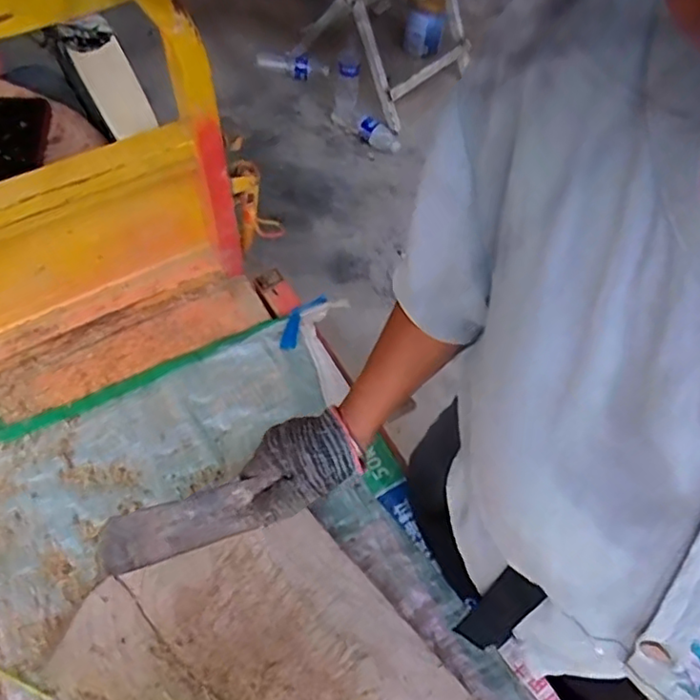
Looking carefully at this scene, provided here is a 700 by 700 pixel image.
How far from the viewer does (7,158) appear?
76.9cm

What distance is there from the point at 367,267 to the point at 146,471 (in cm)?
96.0

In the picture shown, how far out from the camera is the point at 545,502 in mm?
312

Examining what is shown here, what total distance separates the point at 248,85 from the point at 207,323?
1.16 meters

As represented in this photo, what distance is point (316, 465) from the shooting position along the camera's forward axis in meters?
0.55

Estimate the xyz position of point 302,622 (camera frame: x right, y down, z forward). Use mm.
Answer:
(-49, 285, 648)

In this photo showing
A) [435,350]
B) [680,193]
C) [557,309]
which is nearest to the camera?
[680,193]

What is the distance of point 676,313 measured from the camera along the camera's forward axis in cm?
23.4

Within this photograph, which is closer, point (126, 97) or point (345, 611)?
point (345, 611)

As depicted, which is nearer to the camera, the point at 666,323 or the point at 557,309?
the point at 666,323

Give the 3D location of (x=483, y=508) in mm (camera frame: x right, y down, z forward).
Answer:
(79, 94, 368)

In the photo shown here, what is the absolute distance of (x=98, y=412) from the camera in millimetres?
789

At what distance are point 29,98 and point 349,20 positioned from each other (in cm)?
127.8

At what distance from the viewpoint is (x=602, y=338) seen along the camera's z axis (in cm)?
26.3

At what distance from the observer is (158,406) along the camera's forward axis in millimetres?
793

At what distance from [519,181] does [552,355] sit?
0.08 m

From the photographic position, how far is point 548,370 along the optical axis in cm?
29.1

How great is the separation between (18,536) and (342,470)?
42.0 centimetres

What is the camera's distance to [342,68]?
5.605ft

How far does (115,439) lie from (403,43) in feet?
5.21

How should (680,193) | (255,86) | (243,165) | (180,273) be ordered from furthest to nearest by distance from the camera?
(255,86) > (180,273) > (243,165) > (680,193)

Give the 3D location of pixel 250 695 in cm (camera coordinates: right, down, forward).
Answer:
(-9.9, 34.2, 61.2)
